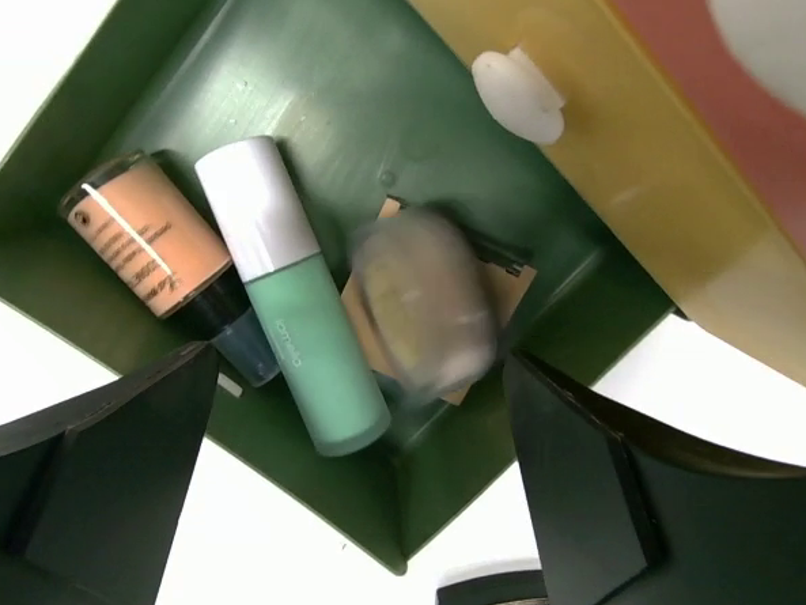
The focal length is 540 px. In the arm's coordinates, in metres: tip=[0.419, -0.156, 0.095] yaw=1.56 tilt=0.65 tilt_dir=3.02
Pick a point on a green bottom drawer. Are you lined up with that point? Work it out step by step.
Green bottom drawer: pixel (307, 56)
Spot straight below the gripper: (351, 304)
Error right in the image ~ -0.016 m
Error up in the image ~ 0.092 m
Image right, in the arm's axes = (cos(yaw), sin(yaw)) = (cos(1.56), sin(1.56)) = (0.011, 1.000)
Image up, in the arm's axes = (-sin(yaw), cos(yaw)) = (-1.000, 0.011)
Move = error right * image right + error up * image up = -0.016 * (0.011, 1.000) + 0.092 * (-1.000, 0.011) = (-0.092, -0.015) m
Target = tip + move = (0.419, -0.156) + (-0.092, -0.015) = (0.327, -0.171) m
Distance to move = sqrt((-0.092)**2 + (-0.015)**2) = 0.093 m
Lined up (within 0.02 m)? 0.093 >= 0.02, so no
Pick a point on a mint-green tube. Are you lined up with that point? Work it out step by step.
Mint-green tube: pixel (295, 299)
Spot straight below the gripper: (351, 304)
Error right in the image ~ -0.020 m
Error up in the image ~ 0.007 m
Image right, in the arm's axes = (cos(yaw), sin(yaw)) = (cos(1.56), sin(1.56)) = (0.011, 1.000)
Image up, in the arm's axes = (-sin(yaw), cos(yaw)) = (-1.000, 0.011)
Move = error right * image right + error up * image up = -0.020 * (0.011, 1.000) + 0.007 * (-1.000, 0.011) = (-0.007, -0.020) m
Target = tip + move = (0.419, -0.156) + (-0.007, -0.020) = (0.412, -0.176) m
Distance to move = sqrt((-0.007)**2 + (-0.020)**2) = 0.021 m
Lined up (within 0.02 m)? 0.021 >= 0.02, so no
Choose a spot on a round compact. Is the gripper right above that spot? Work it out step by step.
Round compact: pixel (416, 273)
Spot straight below the gripper: (351, 304)
Error right in the image ~ 0.023 m
Error up in the image ~ 0.014 m
Image right, in the arm's axes = (cos(yaw), sin(yaw)) = (cos(1.56), sin(1.56)) = (0.011, 1.000)
Image up, in the arm's axes = (-sin(yaw), cos(yaw)) = (-1.000, 0.011)
Move = error right * image right + error up * image up = 0.023 * (0.011, 1.000) + 0.014 * (-1.000, 0.011) = (-0.014, 0.023) m
Target = tip + move = (0.419, -0.156) + (-0.014, 0.023) = (0.405, -0.133) m
Distance to move = sqrt((-0.014)**2 + 0.023**2) = 0.027 m
Lined up (within 0.02 m)? 0.027 >= 0.02, so no
